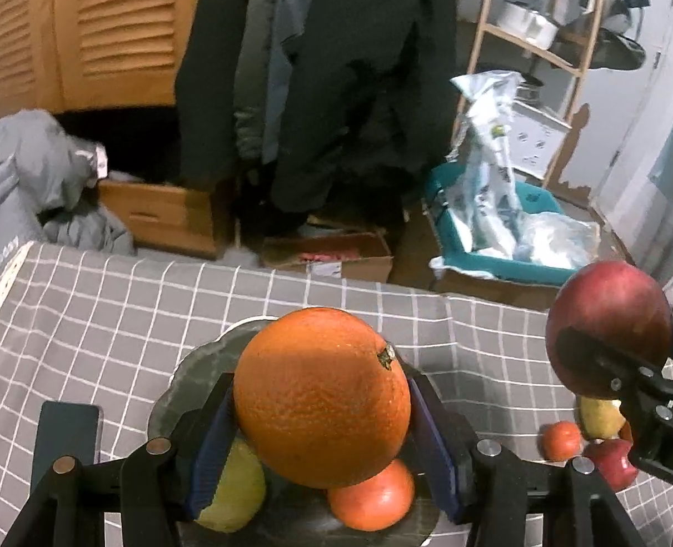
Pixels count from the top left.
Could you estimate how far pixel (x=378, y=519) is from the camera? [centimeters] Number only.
20

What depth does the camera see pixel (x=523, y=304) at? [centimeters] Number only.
61

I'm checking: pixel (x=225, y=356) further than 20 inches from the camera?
no

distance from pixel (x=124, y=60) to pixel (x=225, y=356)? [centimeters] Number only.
61

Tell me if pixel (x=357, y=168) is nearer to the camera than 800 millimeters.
yes

